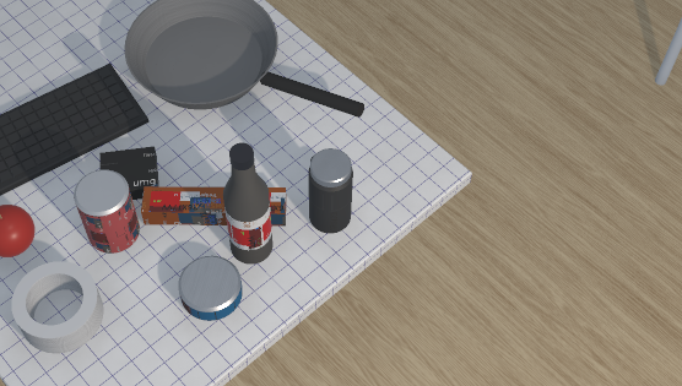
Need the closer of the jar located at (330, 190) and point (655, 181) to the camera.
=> the jar located at (330, 190)
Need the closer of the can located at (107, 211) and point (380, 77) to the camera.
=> the can located at (107, 211)
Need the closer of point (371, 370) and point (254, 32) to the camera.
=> point (254, 32)
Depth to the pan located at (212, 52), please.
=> 1.63 m
